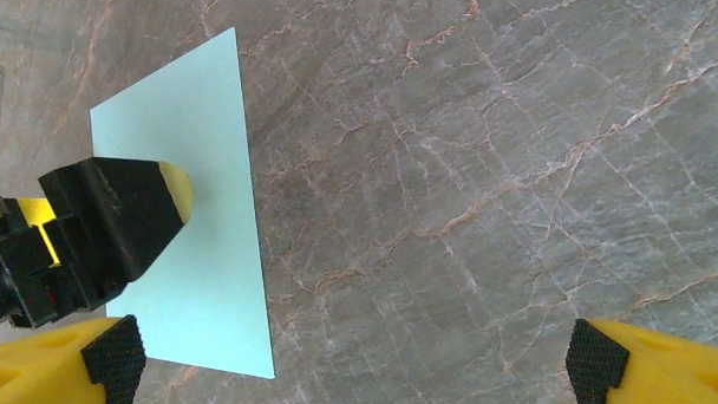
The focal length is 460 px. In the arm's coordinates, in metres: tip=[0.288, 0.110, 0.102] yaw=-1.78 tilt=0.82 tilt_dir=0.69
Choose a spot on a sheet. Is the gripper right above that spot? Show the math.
Sheet: pixel (202, 254)
Spot straight below the gripper: (516, 271)
Error right in the image ≈ -0.187 m
Error up in the image ≈ -0.013 m (measured parallel to the ground, though from here the point appears above the landing spot)
Image right, in the arm's axes = (cos(yaw), sin(yaw)) = (cos(-1.78), sin(-1.78)) = (-0.208, -0.978)
Image up, in the arm's axes = (-sin(yaw), cos(yaw)) = (0.978, -0.208)
Move = error right · image right + error up · image up = -0.187 · (-0.208, -0.978) + (-0.013) · (0.978, -0.208) = (0.026, 0.186) m
New position = tip + move = (0.288, 0.110) + (0.026, 0.186) = (0.314, 0.296) m
Length of the move = √(0.026² + 0.186²) = 0.188 m
Lined up (within 0.02 m)? 0.188 ≥ 0.02, so no
